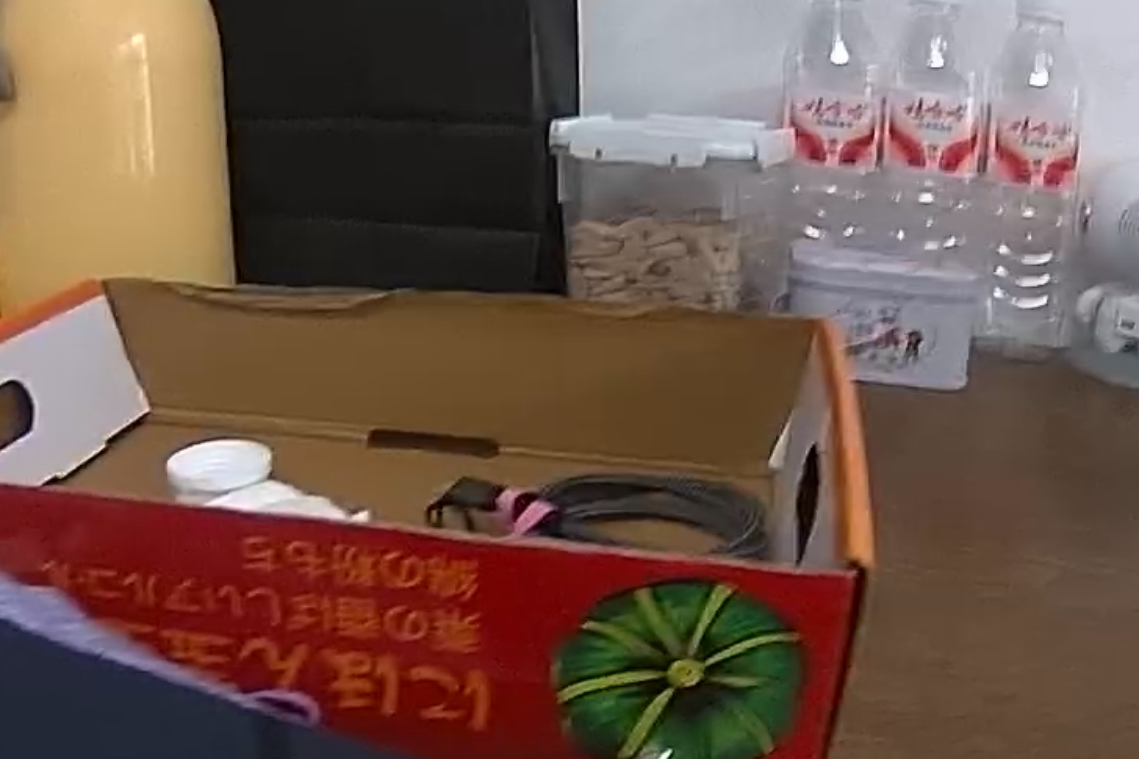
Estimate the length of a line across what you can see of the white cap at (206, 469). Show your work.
Real span ≈ 4.2 cm
Edges: (170, 483), (268, 447)
Span in pixels = sqrt((268 - 170)^2 + (483 - 447)^2) = 104 px
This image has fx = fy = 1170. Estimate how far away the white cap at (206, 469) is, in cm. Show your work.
Distance from the camera = focal length * real span / span in pixels = 1170 * 4.2 / 104 = 47.2 cm
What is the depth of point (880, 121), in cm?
61.7
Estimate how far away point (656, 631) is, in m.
0.260
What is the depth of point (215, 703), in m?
0.197
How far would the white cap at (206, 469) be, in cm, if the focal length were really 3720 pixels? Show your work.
Distance from the camera = focal length * real span / span in pixels = 3720 * 4.2 / 104 = 150.2 cm
